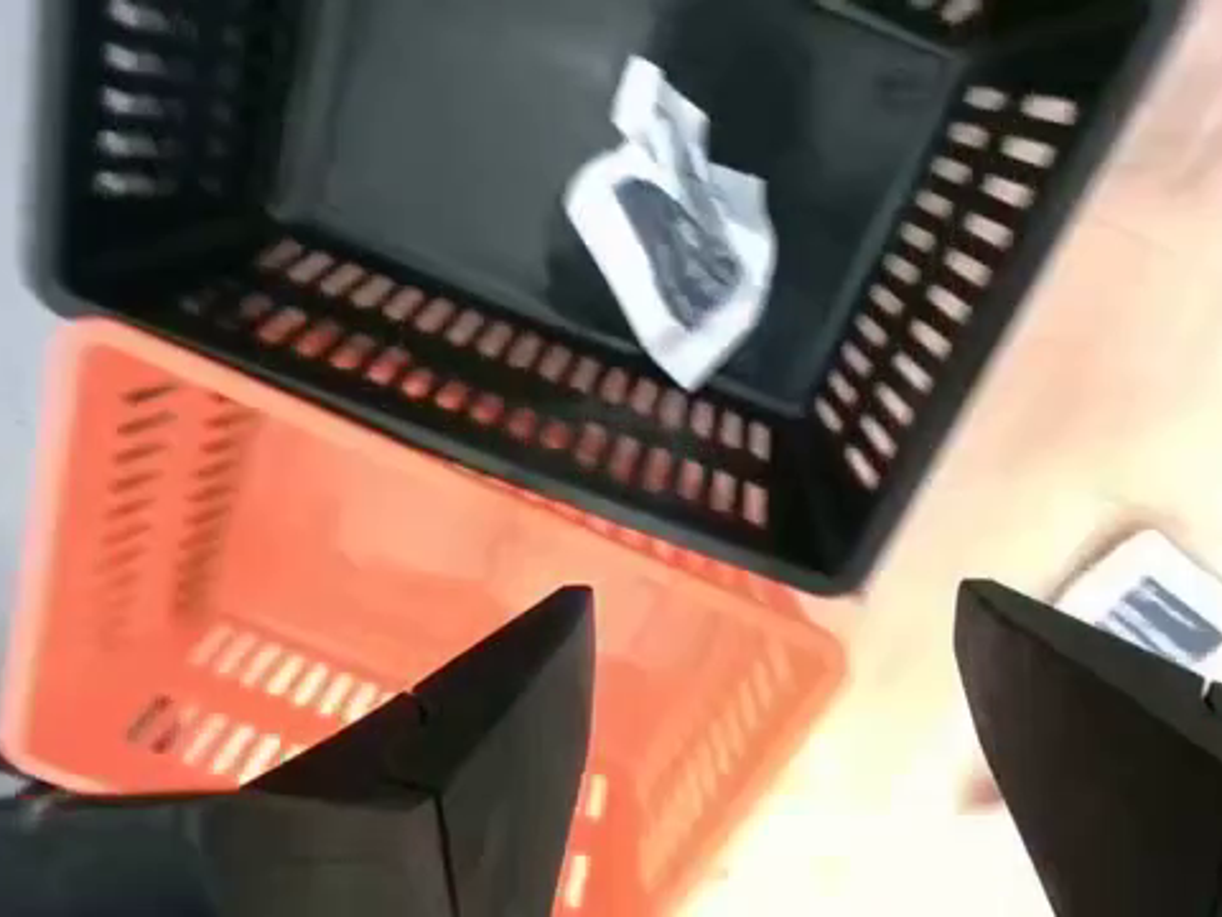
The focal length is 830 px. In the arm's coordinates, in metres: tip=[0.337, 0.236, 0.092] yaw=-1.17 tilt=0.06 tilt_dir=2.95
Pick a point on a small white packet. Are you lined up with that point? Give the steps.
Small white packet: at (668, 212)
Spot straight below the gripper: (753, 407)
Offset right in the image ~ -0.019 m
Offset up in the image ~ 0.043 m
Image right, in the arm's axes = (cos(yaw), sin(yaw)) = (cos(-1.17), sin(-1.17)) = (0.390, -0.921)
Image up, in the arm's axes = (-sin(yaw), cos(yaw)) = (0.921, 0.390)
Move = offset right * image right + offset up * image up = -0.019 * (0.390, -0.921) + 0.043 * (0.921, 0.390) = (0.032, 0.034) m
Target = tip + move = (0.337, 0.236) + (0.032, 0.034) = (0.369, 0.270) m
Distance to move = sqrt(0.032**2 + 0.034**2) = 0.047 m
Lined up (within 0.02 m)? 0.047 >= 0.02, so no
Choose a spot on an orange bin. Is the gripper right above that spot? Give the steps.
Orange bin: at (276, 561)
Spot straight below the gripper: (753, 407)
Offset right in the image ~ -0.126 m
Offset up in the image ~ -0.048 m
Image right, in the arm's axes = (cos(yaw), sin(yaw)) = (cos(-1.17), sin(-1.17)) = (0.390, -0.921)
Image up, in the arm's axes = (-sin(yaw), cos(yaw)) = (0.921, 0.390)
Move = offset right * image right + offset up * image up = -0.126 * (0.390, -0.921) + (-0.048) * (0.921, 0.390) = (-0.093, 0.097) m
Target = tip + move = (0.337, 0.236) + (-0.093, 0.097) = (0.244, 0.333) m
Distance to move = sqrt((-0.093)**2 + 0.097**2) = 0.134 m
Lined up (within 0.02 m)? 0.134 >= 0.02, so no
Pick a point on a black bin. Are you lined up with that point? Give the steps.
Black bin: at (311, 154)
Spot straight below the gripper: (753, 407)
Offset right in the image ~ -0.095 m
Offset up in the image ~ 0.054 m
Image right, in the arm's axes = (cos(yaw), sin(yaw)) = (cos(-1.17), sin(-1.17)) = (0.390, -0.921)
Image up, in the arm's axes = (-sin(yaw), cos(yaw)) = (0.921, 0.390)
Move = offset right * image right + offset up * image up = -0.095 * (0.390, -0.921) + 0.054 * (0.921, 0.390) = (0.013, 0.109) m
Target = tip + move = (0.337, 0.236) + (0.013, 0.109) = (0.350, 0.345) m
Distance to move = sqrt(0.013**2 + 0.109**2) = 0.110 m
Lined up (within 0.02 m)? 0.110 >= 0.02, so no
